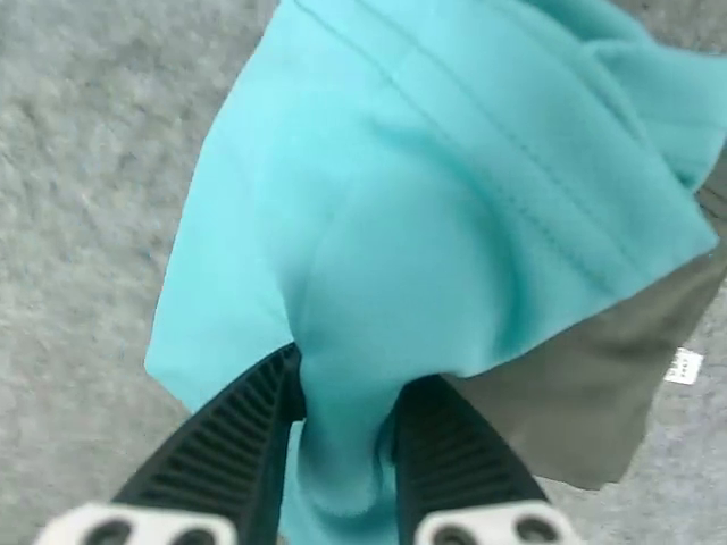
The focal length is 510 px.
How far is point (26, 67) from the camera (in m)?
0.194
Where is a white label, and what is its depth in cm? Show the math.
Position in the image: (685, 368)
Edges: (678, 383), (691, 351)
Size in the image = sqrt((691 - 678)^2 + (383 - 351)^2) = 35 px
Actual size ≈ 1.5 cm
Depth = focal length * actual size / size in the image = 510 * 1.5 / 35 = 21.9 cm
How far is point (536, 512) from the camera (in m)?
0.076
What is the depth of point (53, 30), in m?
0.191
